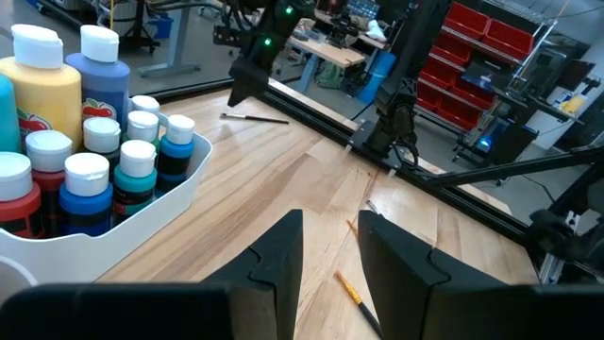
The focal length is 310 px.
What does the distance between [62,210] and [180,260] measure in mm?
113

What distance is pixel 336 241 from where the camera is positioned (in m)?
0.416

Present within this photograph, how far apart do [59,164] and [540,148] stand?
15.033 feet

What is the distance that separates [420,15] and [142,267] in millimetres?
569

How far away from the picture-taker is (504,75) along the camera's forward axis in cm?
373.9

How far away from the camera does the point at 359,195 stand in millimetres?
537

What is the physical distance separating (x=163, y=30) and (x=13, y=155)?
10.935ft

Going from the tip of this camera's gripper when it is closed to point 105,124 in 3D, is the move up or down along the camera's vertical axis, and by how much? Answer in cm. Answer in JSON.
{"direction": "up", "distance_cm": 6.2}

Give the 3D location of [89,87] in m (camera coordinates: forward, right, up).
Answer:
(0.263, -0.188, 0.074)

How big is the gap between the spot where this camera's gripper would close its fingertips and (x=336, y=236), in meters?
0.324

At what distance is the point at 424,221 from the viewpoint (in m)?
0.548

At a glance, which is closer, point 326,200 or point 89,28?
point 89,28

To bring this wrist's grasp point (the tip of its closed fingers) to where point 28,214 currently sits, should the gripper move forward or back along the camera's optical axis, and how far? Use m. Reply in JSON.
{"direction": "forward", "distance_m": 0.101}

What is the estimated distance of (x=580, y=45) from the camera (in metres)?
3.663

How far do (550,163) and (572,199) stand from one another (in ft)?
0.263

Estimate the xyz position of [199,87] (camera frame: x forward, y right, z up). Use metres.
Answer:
(0.623, -0.215, 0.175)

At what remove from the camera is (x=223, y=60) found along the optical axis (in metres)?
3.427

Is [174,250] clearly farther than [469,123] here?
No

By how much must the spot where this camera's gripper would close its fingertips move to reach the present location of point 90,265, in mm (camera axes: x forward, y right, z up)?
(128, -179, -54)

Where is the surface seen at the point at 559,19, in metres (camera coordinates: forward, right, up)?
(3.692, 3.108, 1.871)

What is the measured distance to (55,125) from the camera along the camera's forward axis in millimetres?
240

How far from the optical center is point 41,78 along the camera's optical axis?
22.1 centimetres

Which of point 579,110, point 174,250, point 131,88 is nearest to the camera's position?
point 174,250

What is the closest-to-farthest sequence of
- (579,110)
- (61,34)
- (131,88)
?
(131,88), (61,34), (579,110)

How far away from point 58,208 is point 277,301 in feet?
0.834

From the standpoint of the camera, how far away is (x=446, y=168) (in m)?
3.373

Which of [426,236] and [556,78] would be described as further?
[556,78]
